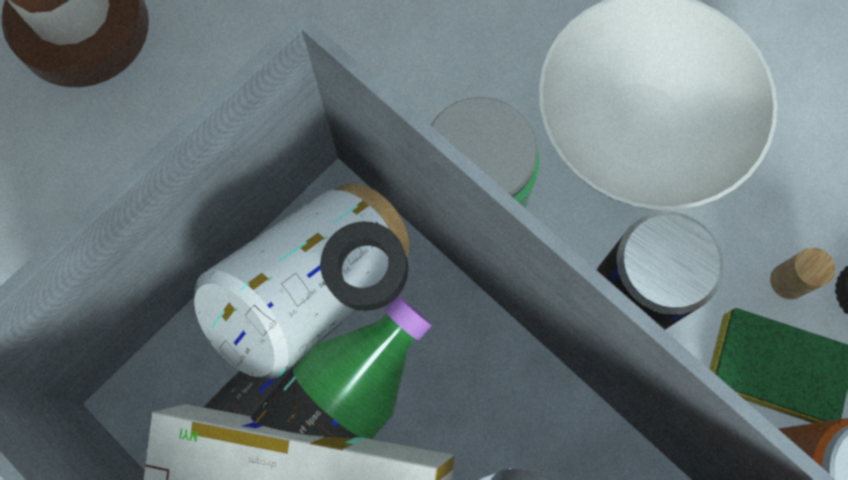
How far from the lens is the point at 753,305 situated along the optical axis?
2.283 ft

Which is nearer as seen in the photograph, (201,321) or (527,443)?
(201,321)

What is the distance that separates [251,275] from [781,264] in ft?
1.390

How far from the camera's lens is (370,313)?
2.274 ft

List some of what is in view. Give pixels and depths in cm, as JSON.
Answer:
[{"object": "cylinder", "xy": [802, 273], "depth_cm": 65.2}, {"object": "bottle", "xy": [347, 379], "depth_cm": 52.9}]

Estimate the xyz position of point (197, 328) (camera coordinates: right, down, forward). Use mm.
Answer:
(-183, 71, 691)

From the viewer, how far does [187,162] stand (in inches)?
20.80

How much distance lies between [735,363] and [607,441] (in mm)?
115

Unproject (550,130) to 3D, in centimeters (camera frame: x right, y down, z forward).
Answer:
(9.9, -8.6, 67.3)

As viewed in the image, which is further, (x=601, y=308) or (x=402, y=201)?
(x=402, y=201)

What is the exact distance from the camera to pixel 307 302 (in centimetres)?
54.4

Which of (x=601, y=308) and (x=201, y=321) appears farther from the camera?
(x=201, y=321)

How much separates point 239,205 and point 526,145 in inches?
8.52

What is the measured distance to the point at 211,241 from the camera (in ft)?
2.115

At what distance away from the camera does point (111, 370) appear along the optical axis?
672 millimetres

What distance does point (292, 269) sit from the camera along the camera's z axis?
54.5 cm

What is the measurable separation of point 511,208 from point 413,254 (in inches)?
8.94

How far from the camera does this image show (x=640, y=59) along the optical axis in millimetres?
742
